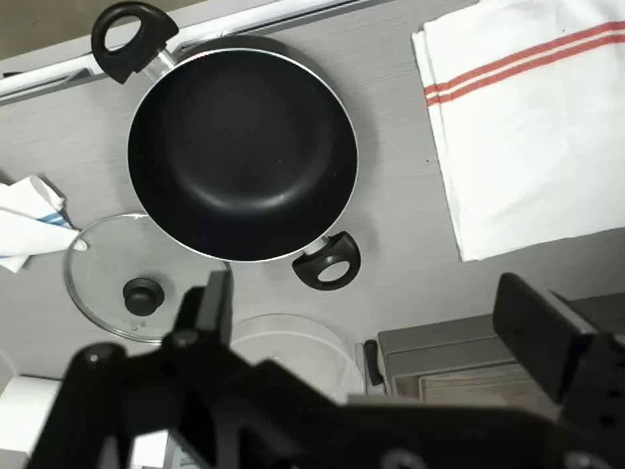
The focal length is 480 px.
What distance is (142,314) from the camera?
67.0cm

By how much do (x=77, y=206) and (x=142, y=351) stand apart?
0.909ft

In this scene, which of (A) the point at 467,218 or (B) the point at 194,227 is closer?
(B) the point at 194,227

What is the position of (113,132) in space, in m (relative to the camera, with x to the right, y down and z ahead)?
(-0.246, -0.127, 0.581)

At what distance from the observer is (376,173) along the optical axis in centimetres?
63.2

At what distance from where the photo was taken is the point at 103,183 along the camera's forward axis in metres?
0.618

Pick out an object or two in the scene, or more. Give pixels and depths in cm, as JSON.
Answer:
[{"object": "lid", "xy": [105, 276], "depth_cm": 69.7}]

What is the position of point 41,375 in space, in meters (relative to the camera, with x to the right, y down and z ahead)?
(-0.472, 0.246, 0.807)

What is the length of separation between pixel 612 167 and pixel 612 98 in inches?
3.68

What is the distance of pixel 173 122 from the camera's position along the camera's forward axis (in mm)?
570

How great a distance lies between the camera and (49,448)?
0.079 meters

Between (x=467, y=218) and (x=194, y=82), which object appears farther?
(x=467, y=218)

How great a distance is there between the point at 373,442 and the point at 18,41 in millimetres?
1680

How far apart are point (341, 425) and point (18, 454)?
113.0 cm

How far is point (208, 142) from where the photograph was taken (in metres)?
0.590

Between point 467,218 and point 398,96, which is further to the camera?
point 467,218

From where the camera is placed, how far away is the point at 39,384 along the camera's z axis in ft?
2.594

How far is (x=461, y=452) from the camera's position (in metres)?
0.087
